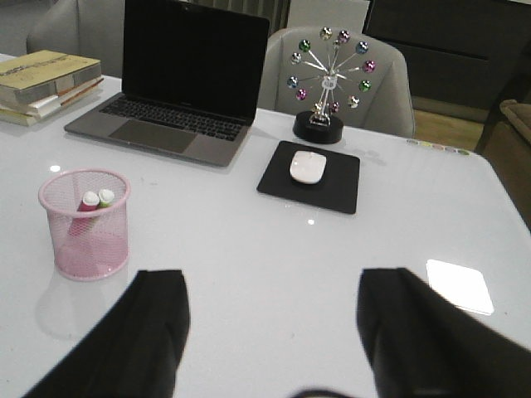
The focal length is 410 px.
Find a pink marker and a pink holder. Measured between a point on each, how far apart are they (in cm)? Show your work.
Pink marker: pixel (89, 203), depth ≈ 39.6 cm
Pink holder: pixel (89, 240), depth ≈ 42.9 cm
Gap across the image ≈ 4.2 cm
Depth gap = 42.9 − 39.6 = 3.3 cm
Total distance = √(gap across the image² + depth gap²) = √(4.2² + 3.3²) = 5.3 cm
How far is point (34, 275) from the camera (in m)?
0.458
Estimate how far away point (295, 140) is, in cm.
83.9
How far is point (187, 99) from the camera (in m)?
0.877
